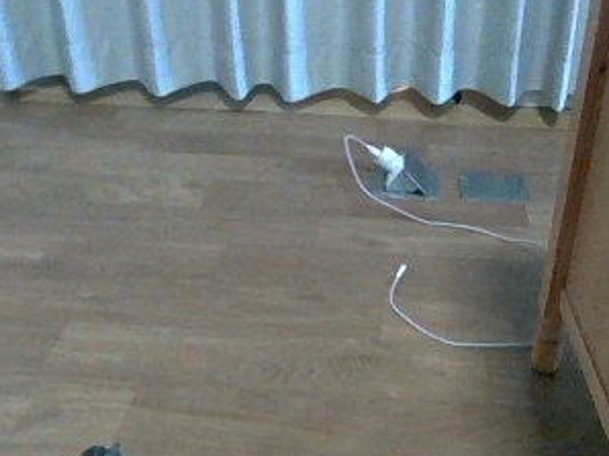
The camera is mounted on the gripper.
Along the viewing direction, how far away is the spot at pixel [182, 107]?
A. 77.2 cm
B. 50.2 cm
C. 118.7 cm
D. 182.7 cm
D
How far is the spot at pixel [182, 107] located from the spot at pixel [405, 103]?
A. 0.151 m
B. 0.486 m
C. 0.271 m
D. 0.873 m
B
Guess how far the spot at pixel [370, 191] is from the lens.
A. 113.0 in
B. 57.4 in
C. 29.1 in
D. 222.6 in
B
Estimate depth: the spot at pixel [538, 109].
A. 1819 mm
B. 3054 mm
A
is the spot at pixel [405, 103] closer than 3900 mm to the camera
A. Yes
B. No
A
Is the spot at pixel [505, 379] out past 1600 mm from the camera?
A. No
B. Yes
A
